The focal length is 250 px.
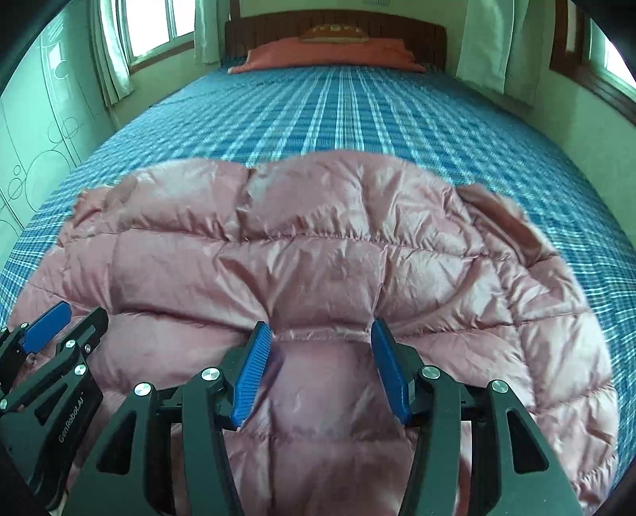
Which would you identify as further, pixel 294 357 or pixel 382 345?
pixel 294 357

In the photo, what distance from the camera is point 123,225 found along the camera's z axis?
0.159m

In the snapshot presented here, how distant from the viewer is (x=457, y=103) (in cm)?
55.0

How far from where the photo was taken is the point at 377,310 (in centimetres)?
14.5

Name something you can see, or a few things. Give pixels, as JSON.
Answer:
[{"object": "wood-framed window", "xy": [596, 59]}]

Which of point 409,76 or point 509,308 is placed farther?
point 409,76

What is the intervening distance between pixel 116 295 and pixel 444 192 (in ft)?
0.937

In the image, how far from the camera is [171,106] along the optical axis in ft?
1.996

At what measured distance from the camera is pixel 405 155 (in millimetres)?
296

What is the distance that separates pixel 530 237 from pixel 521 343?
102 millimetres

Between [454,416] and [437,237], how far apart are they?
0.468 ft

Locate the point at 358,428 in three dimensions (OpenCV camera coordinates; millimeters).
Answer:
(18, 77, 99)

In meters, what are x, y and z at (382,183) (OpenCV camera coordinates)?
(0.050, -0.070, 0.188)

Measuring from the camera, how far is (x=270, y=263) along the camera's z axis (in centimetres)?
15.4

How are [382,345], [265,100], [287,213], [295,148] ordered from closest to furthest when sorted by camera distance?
[382,345] < [287,213] < [295,148] < [265,100]

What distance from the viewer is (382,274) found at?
15.0 centimetres

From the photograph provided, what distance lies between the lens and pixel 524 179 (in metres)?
0.288

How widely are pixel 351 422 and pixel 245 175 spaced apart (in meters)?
0.215
